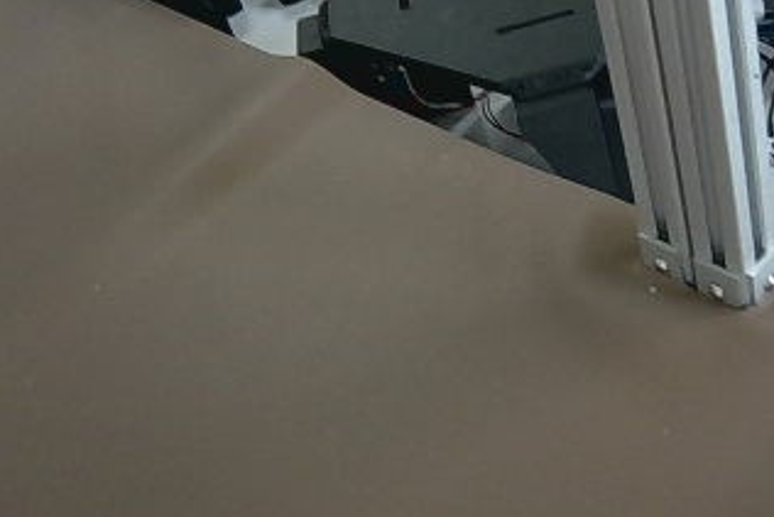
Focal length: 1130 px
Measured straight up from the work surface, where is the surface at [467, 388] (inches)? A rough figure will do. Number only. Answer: 0
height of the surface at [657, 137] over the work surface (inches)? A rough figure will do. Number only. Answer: 4
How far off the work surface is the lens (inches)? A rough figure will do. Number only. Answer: 17
